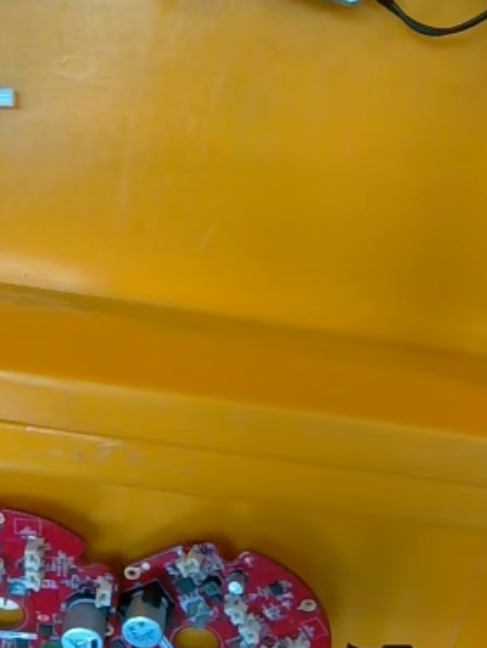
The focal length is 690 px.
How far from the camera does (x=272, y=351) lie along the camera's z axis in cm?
22.1

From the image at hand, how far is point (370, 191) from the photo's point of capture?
23.4 cm

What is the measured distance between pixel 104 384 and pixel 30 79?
106 millimetres

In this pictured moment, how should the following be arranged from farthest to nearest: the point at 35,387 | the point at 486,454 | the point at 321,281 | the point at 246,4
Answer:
1. the point at 321,281
2. the point at 246,4
3. the point at 486,454
4. the point at 35,387

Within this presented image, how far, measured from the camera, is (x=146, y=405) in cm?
17.4

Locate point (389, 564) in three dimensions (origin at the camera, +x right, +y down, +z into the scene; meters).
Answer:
(0.057, 0.094, 0.269)

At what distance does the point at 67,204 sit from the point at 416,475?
5.42 inches

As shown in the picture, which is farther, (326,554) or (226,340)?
(326,554)

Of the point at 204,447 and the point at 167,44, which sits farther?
the point at 167,44

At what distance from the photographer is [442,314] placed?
24.7cm

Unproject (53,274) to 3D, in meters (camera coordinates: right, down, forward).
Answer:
(-0.065, -0.017, 0.232)

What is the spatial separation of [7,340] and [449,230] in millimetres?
149

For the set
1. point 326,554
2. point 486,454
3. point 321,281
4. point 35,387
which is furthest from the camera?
point 326,554

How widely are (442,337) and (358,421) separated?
80mm

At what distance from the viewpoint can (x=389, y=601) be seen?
0.274 metres

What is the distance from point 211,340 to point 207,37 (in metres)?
0.094

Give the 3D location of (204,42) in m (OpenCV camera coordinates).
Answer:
(-0.012, -0.087, 0.217)

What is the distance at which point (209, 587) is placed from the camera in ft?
0.827

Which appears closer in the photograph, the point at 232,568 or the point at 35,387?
the point at 35,387

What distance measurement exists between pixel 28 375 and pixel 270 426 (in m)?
0.063

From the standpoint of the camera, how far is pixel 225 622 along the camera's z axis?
0.846 ft

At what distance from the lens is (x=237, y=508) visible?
25.7 centimetres

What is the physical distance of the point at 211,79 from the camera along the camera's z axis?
220 millimetres
